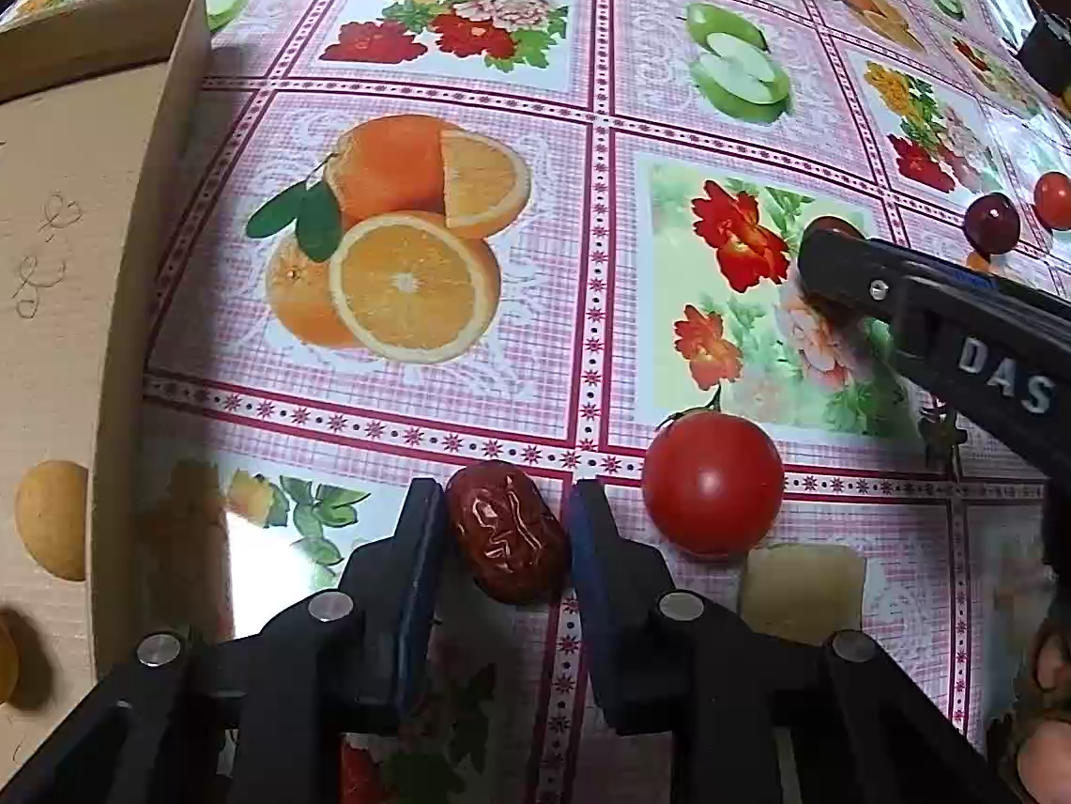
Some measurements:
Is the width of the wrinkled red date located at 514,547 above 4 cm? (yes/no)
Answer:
no
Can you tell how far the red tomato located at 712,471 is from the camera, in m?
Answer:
about 0.110 m
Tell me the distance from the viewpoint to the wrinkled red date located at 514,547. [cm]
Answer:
about 11.0 cm
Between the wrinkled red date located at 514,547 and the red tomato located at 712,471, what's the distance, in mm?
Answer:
about 43 mm
